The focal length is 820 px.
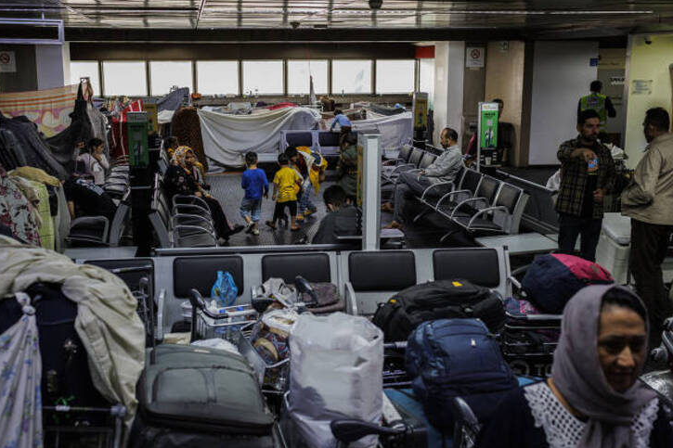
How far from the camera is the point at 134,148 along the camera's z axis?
26.5 feet

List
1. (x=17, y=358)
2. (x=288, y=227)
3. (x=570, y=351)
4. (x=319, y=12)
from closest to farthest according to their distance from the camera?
1. (x=570, y=351)
2. (x=17, y=358)
3. (x=319, y=12)
4. (x=288, y=227)

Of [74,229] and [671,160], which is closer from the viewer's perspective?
[671,160]

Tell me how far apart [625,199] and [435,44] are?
52.0 ft

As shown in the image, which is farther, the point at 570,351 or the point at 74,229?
the point at 74,229

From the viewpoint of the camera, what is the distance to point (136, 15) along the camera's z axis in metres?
10.8

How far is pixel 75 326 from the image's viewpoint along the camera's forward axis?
296 cm

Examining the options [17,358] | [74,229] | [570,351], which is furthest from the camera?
[74,229]

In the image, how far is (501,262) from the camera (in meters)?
6.34

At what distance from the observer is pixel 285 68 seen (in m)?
25.0

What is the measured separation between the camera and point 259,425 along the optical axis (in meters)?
3.21

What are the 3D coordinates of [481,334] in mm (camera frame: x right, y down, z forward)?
(655, 500, 3755)

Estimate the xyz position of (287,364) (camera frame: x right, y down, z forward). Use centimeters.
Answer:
(-25, 72, 419)

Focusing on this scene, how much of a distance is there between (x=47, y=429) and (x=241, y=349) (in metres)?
1.55

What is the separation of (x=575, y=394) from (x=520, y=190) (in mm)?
7543

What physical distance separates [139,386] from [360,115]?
17.3 m

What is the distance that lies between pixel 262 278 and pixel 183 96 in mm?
14988

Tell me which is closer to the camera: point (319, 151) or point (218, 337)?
point (218, 337)

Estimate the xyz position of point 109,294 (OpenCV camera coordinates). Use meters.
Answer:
(-0.87, 0.27, 3.12)

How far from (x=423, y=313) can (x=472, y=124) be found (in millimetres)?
15791

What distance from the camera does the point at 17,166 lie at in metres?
8.14

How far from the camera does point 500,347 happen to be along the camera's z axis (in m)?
4.74

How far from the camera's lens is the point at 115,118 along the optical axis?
17.6 metres
